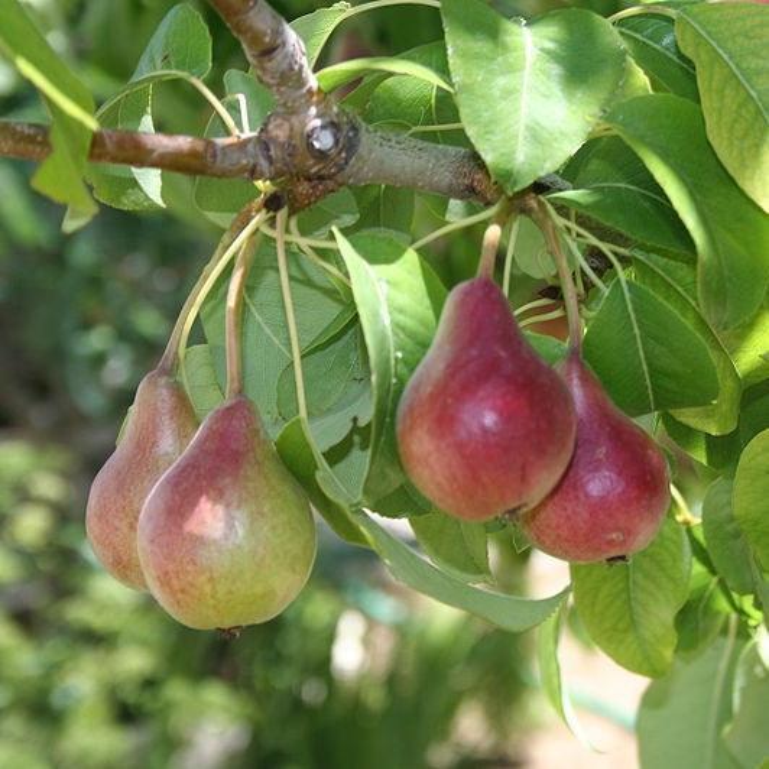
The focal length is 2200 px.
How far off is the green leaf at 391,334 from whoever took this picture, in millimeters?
746 millimeters
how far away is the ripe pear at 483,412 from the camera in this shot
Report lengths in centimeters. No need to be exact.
70 centimeters
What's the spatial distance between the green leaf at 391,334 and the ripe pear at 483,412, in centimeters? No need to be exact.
6 centimeters
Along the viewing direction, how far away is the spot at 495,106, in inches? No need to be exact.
29 inches
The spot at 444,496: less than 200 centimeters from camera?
yes
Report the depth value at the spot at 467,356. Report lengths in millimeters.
717 millimeters
